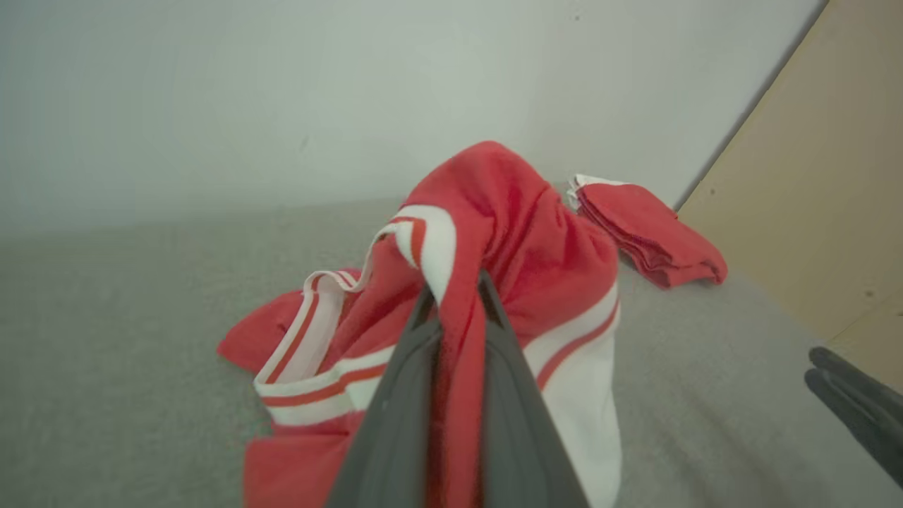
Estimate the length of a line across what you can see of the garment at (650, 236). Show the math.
True size ≈ 16.7 cm
Edge pixels: (579, 175), (699, 278)
Size in pixels = √((699 - 579)² + (278 - 175)²) = 158 px
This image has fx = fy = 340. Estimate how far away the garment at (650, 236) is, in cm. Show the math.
Depth = focal length · true size / size in pixels = 340 · 16.7 / 158 = 35.9 cm
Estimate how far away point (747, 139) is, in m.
0.887
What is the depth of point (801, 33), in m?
0.806
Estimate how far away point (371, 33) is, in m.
0.372
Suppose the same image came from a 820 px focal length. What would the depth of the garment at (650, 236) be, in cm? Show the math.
Depth = focal length · true size / size in pixels = 820 · 16.7 / 158 = 86.7 cm
